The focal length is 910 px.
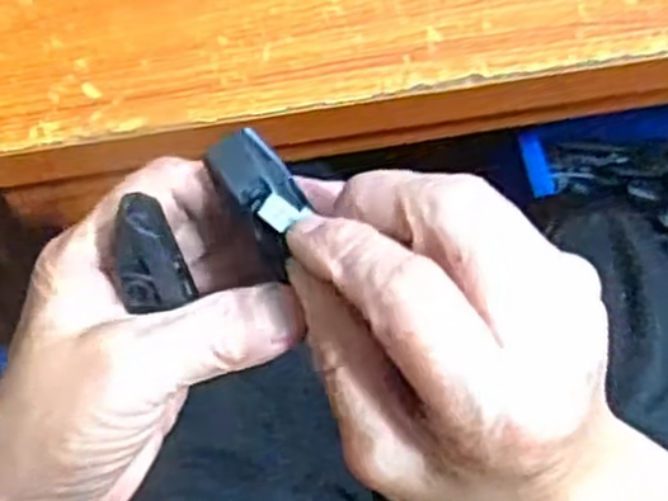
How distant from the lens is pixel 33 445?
0.860 feet

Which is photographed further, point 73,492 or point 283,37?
point 283,37

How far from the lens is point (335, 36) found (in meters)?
0.42

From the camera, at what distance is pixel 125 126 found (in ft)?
1.29

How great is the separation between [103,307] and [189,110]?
14.3 cm

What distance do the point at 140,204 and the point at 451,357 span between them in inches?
4.22

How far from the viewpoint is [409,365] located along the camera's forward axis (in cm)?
23.4

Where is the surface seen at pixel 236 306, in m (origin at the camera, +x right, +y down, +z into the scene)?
(-0.030, 0.017, 0.281)

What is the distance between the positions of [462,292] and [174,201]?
0.329 feet

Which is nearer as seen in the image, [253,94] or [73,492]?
[73,492]

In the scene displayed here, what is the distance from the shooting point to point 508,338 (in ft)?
0.79

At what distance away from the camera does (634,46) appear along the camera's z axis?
1.404 feet

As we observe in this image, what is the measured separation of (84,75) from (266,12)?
0.296ft

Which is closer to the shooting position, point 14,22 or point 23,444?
point 23,444

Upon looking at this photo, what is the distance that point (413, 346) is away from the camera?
0.23m

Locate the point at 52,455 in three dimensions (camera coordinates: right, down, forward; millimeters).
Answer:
(-82, 60, 260)

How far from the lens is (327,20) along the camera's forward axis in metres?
0.42

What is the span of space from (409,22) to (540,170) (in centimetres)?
35.0

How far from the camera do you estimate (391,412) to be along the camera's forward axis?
260 millimetres

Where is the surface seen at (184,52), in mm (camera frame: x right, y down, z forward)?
(-69, -92, 415)

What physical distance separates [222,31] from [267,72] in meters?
0.03
